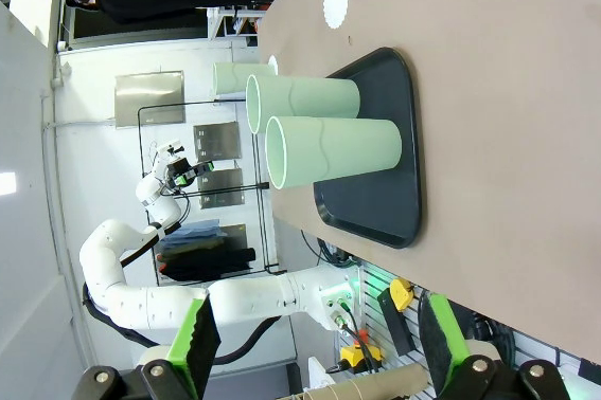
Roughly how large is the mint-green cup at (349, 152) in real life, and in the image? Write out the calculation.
True size ≈ 17.2 cm
Opposite edges: (266, 152), (401, 152)
Size in the image = 401 - 266 = 135 px
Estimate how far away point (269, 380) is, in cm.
498.3
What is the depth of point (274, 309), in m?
0.942
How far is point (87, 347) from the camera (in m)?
3.587
